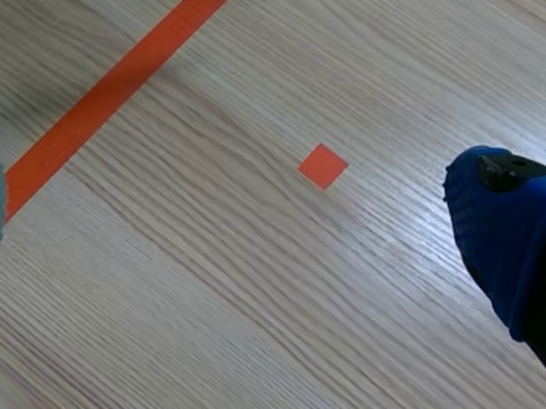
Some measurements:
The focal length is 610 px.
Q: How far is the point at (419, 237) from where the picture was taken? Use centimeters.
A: Close to 31.6 cm.
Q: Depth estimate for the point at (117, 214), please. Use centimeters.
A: Maybe 31.2 cm.
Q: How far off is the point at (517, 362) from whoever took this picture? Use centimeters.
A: Depth: 30.0 cm.
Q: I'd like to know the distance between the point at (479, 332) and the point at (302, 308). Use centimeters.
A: It comes to 8.9 cm.
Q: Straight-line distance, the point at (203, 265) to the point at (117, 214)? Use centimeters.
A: Roughly 5.2 cm in a straight line.
